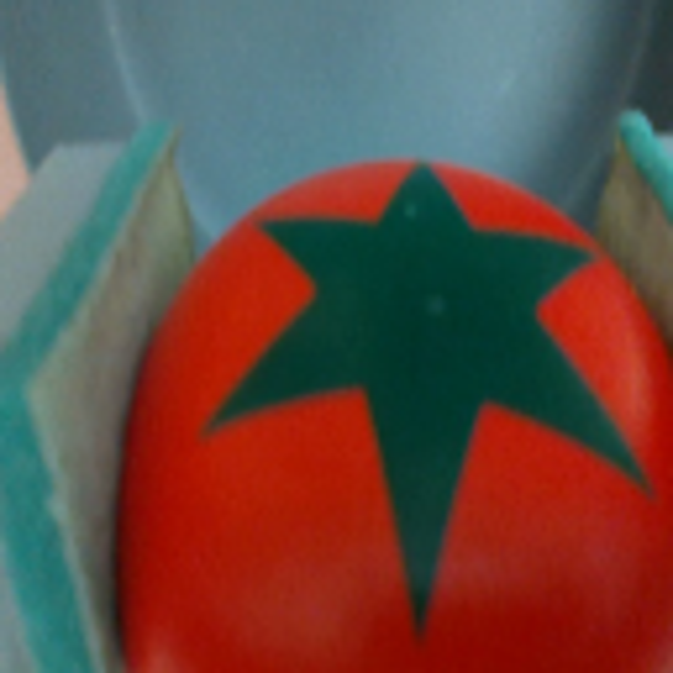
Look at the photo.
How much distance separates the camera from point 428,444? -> I'd say 51 mm.
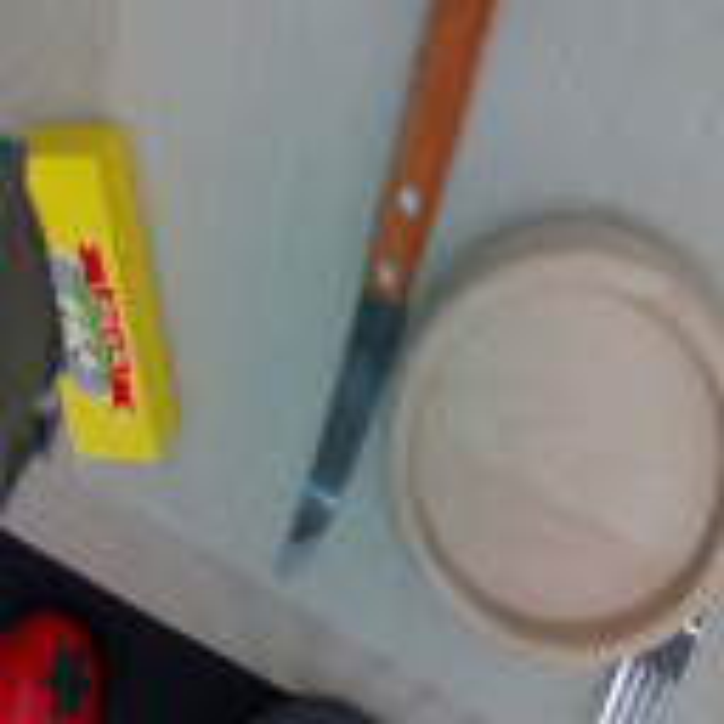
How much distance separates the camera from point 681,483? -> I'd say 263 mm.
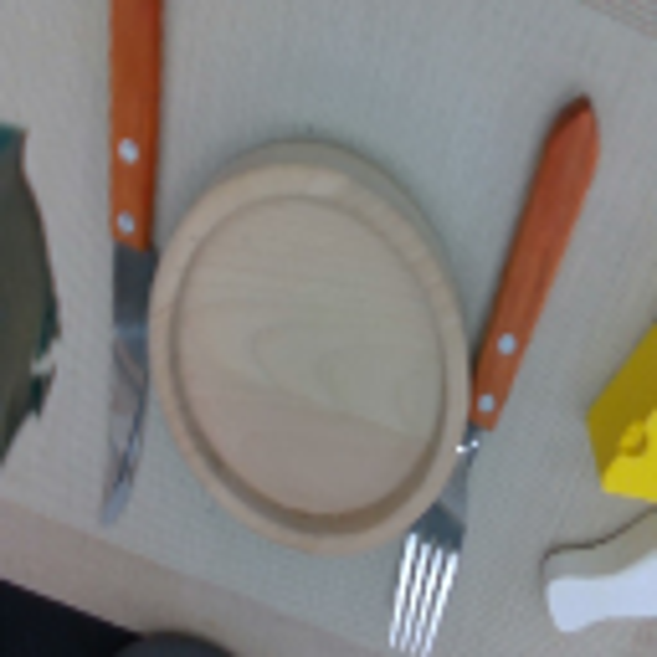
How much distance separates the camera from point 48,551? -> I'd say 302 mm.
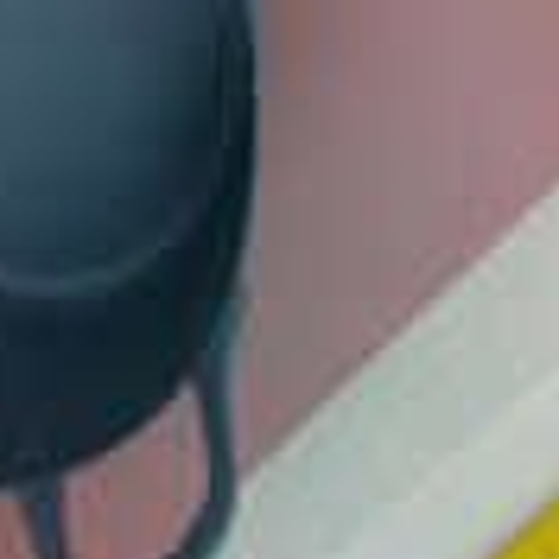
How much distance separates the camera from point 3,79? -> I'd say 223 mm.
